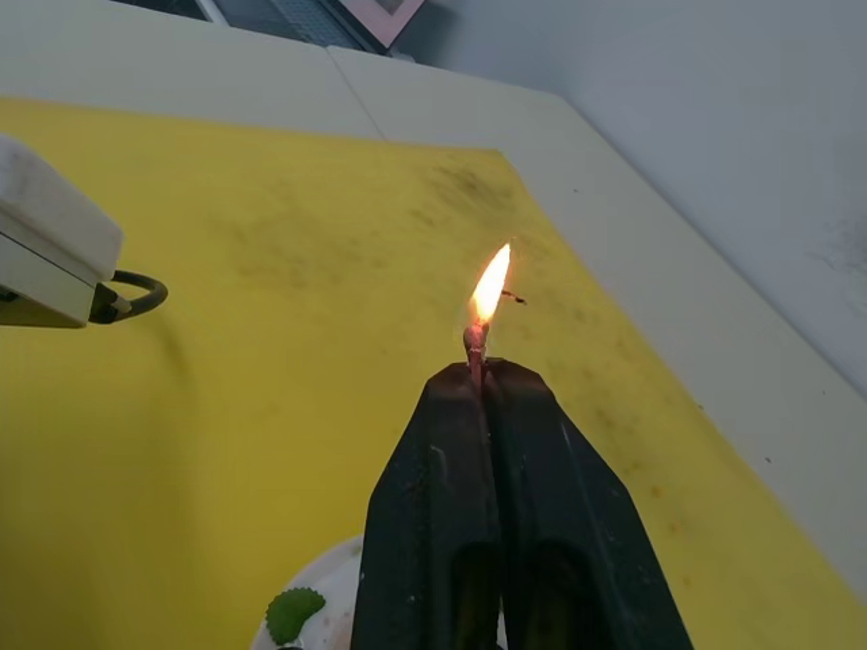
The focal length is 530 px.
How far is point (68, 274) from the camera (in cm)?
12.1
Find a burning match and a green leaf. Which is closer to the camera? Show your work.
Burning match: pixel (485, 297), depth ≈ 11.1 cm
Green leaf: pixel (290, 610), depth ≈ 17.2 cm
Compare the depths: 11.1 < 17.2
Closer to the camera: burning match
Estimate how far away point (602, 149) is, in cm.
71.5
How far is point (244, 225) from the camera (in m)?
0.31
